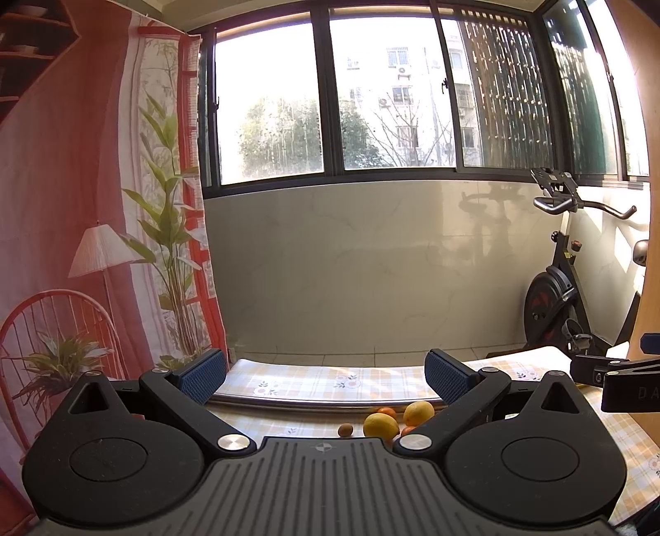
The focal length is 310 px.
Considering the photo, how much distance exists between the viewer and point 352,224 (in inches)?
64.63

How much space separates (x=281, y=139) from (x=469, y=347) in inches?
67.28

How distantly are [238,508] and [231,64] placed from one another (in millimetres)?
2241

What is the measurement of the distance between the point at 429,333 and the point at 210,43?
95.53 inches

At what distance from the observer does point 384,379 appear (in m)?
0.706

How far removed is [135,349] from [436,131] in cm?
181.5

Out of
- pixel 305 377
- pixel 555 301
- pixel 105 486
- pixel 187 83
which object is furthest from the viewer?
pixel 555 301

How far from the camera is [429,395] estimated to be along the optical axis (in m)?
0.619

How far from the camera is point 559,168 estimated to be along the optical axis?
1.446 metres

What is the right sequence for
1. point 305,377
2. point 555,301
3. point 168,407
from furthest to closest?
point 555,301 → point 305,377 → point 168,407

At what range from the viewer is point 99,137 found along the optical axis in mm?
635

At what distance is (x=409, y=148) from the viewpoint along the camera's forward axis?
5.360ft

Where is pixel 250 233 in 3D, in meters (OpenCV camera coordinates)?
(-0.431, -0.261, 1.736)

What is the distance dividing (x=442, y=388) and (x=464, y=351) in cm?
180.7

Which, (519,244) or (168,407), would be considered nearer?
(168,407)

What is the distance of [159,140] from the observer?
86.7 centimetres

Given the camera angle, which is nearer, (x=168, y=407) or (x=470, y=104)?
(x=168, y=407)

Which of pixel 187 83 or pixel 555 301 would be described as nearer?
pixel 187 83

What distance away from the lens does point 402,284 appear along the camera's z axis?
5.505ft

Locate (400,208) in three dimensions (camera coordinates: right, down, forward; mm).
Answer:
(403, -375, 1580)

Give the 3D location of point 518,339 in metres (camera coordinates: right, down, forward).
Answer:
(1.218, 0.384, 1.638)

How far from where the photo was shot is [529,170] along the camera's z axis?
148.0 centimetres

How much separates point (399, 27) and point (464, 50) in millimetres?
453
